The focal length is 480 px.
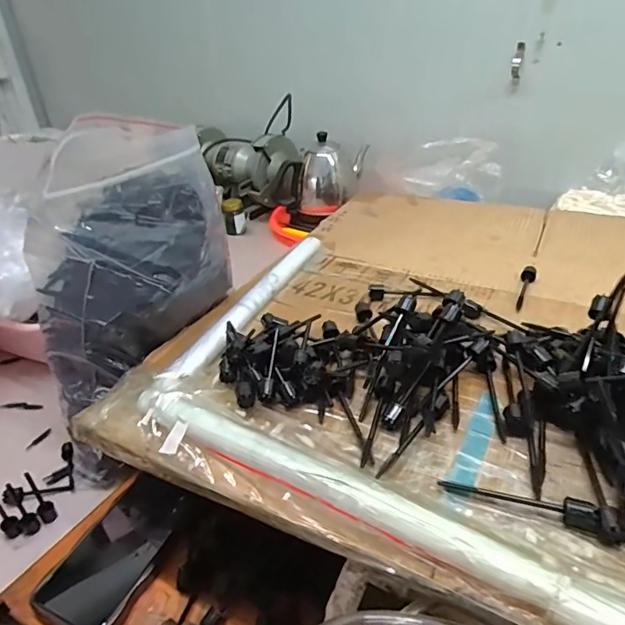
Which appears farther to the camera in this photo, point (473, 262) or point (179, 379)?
point (473, 262)

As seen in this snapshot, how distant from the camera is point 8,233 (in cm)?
59.1

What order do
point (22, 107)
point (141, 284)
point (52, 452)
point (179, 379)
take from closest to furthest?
point (179, 379), point (141, 284), point (52, 452), point (22, 107)

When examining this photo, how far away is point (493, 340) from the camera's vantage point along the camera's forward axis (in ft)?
1.294

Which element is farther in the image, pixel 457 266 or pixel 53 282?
pixel 457 266

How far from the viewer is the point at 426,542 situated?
261mm

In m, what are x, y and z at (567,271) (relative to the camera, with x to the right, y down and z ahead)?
(0.289, -0.046, 0.546)

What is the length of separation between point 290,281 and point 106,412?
0.777 feet

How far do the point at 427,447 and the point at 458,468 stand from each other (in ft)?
0.084

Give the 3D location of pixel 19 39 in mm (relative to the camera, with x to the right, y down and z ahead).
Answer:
(-886, -827, 1456)

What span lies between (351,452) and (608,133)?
0.784 m

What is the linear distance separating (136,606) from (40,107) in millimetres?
1647

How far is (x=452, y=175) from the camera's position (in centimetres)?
82.3

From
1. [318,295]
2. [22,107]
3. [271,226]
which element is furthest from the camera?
[22,107]

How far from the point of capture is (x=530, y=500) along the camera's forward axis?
0.294m

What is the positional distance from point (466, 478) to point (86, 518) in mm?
358

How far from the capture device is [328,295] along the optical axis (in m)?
0.514

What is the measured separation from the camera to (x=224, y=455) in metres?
0.331

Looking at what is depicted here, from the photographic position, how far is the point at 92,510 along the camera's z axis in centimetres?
47.3

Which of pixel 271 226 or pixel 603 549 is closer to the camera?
pixel 603 549

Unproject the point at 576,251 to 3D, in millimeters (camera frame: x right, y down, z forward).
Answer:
(322, -74, 587)

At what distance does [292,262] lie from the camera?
55.4 cm

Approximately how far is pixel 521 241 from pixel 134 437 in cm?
52.0
